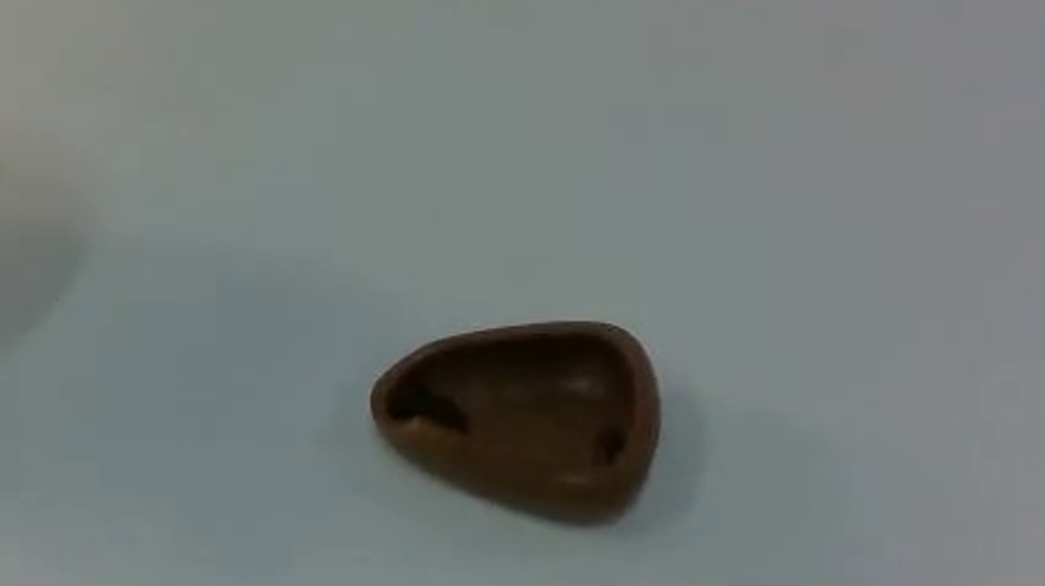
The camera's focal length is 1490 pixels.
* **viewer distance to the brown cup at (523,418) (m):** 0.501
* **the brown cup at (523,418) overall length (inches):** 3.6
